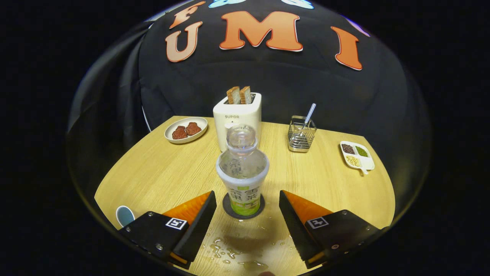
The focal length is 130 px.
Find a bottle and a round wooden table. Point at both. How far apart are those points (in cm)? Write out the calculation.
Bottle: pixel (242, 172), depth ≈ 12.1 cm
Round wooden table: pixel (160, 172), depth ≈ 31.7 cm
Gap across the image ≈ 28.1 cm
Depth gap = 31.7 - 12.1 = 19.6 cm
Distance = √(gap across the image² + depth gap²) = √(28.1² + 19.6²) = 34.3 cm
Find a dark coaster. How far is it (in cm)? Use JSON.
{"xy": [228, 209], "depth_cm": 22.5}
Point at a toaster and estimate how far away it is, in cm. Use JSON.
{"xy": [237, 119], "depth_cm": 28.6}
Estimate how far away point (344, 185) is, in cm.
25.3
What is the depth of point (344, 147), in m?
0.361
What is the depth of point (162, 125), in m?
0.596
